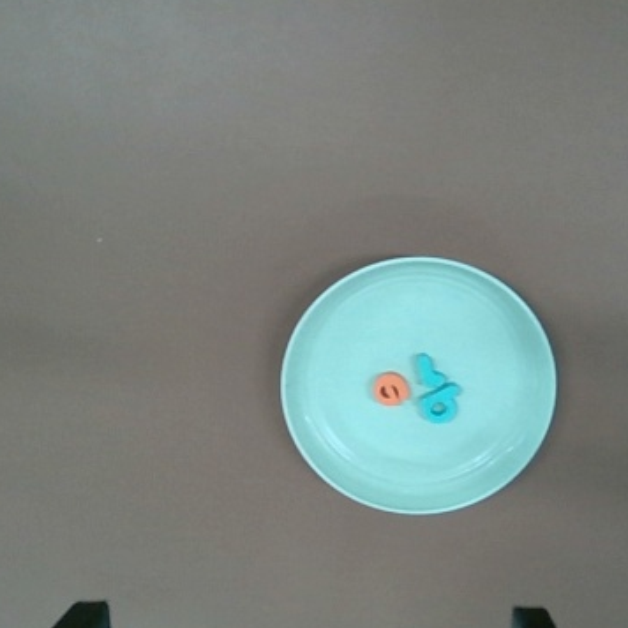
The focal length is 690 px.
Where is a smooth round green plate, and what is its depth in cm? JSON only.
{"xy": [399, 309], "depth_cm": 49.7}
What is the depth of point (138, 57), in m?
0.464
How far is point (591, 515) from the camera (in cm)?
54.4
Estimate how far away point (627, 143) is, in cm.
45.7
